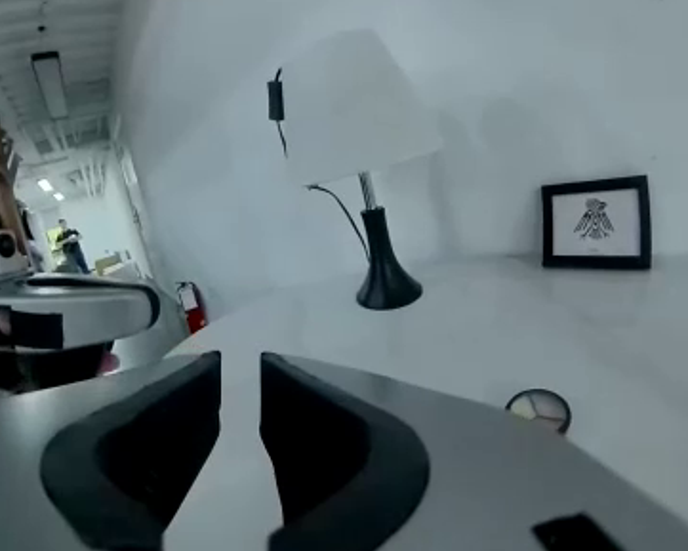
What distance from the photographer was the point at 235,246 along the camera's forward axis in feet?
3.856

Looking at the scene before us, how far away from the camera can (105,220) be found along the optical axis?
327.4 cm

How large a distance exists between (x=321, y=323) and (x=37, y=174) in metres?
4.875

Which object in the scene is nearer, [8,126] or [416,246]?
[416,246]

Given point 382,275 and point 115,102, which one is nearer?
point 382,275

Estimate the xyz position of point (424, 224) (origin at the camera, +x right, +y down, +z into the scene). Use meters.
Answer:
(0.155, -0.094, 0.569)

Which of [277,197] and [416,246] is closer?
[416,246]

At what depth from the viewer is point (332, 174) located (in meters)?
0.302

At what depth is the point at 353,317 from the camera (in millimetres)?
425

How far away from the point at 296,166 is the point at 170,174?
1575 mm

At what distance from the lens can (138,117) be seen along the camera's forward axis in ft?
5.138

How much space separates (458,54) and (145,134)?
207.4 centimetres

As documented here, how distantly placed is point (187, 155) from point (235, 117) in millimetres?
566

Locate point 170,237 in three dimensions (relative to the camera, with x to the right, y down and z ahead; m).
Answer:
(-1.339, -0.267, 1.957)

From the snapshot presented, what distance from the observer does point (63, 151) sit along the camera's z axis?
253.9 cm

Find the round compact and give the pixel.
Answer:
[540, 407]

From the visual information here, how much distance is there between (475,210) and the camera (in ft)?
1.621

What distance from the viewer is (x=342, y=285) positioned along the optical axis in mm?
536
